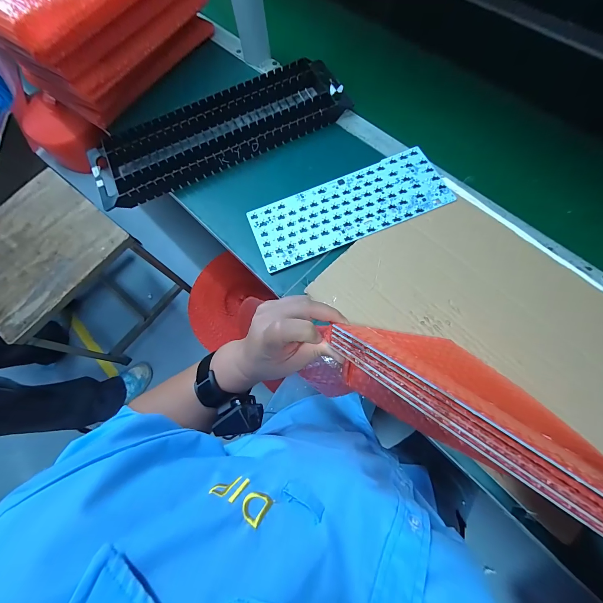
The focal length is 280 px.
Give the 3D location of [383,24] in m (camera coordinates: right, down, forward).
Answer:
(0.158, -0.536, 0.548)

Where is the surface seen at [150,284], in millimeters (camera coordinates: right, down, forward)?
(-662, -73, 1247)

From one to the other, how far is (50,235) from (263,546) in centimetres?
102.7

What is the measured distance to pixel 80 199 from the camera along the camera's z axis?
2.757ft

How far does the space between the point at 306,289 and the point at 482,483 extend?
31.9 cm

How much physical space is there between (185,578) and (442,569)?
186 mm

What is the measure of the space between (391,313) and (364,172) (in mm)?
247

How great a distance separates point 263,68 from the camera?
0.575m

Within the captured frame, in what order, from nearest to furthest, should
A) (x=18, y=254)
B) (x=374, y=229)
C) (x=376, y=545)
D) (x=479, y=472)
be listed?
(x=376, y=545) → (x=479, y=472) → (x=374, y=229) → (x=18, y=254)

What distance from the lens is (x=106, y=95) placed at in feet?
1.634

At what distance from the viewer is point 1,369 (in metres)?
1.012

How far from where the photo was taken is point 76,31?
424mm

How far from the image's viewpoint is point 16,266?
80.2 centimetres

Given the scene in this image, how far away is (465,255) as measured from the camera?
404 millimetres

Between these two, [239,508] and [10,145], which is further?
[10,145]

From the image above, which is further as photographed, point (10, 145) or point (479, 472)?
point (10, 145)

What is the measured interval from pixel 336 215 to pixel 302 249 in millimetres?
80

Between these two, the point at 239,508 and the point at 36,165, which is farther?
the point at 36,165

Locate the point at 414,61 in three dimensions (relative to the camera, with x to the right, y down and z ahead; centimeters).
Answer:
(22.3, -47.1, 55.6)

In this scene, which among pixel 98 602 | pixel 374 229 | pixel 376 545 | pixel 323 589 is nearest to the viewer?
pixel 98 602

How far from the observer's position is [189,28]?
590 mm

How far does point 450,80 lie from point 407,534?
2.349 feet

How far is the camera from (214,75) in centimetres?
65.1
